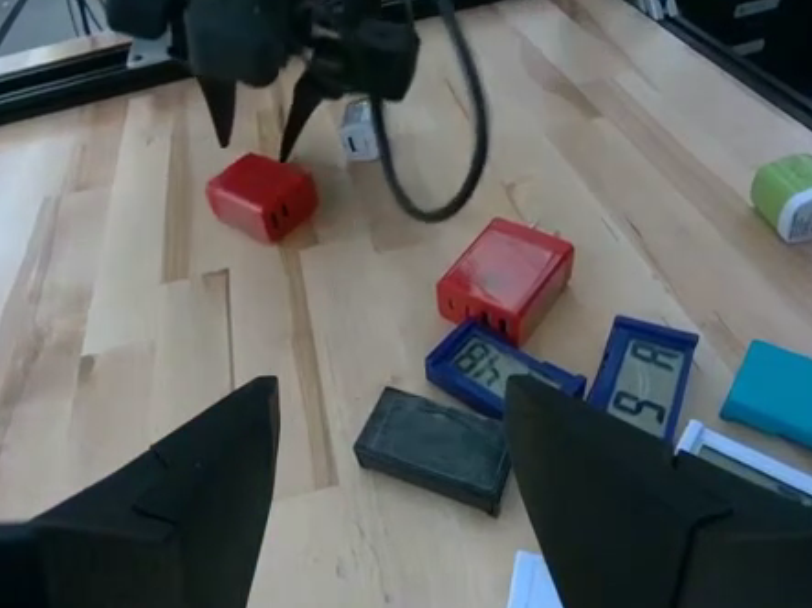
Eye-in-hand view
In the left-right direction, the red block near (506, 279) is displaced from the claw by 6.7 cm right.
Projected onto the approach axis, the distance from the fingertips to the red block near (506, 279) comes to 17.1 cm.
In the camera picture, the jaws need to travel toward the teal block near (800, 398) by going down.
